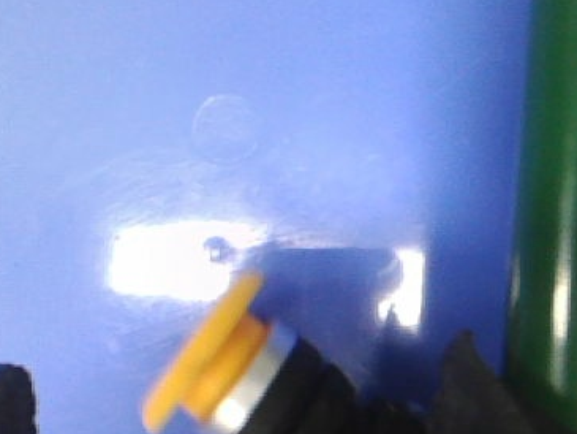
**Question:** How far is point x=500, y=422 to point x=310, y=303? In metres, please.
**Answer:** 0.085 metres.

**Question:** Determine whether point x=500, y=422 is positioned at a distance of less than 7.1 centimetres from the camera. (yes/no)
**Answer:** No.

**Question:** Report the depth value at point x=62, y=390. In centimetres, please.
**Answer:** 18.2 centimetres.

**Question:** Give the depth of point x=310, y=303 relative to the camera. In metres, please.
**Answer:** 0.179 metres.

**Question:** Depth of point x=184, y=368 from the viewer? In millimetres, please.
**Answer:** 147 millimetres.

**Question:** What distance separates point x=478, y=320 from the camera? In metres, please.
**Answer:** 0.175 metres.

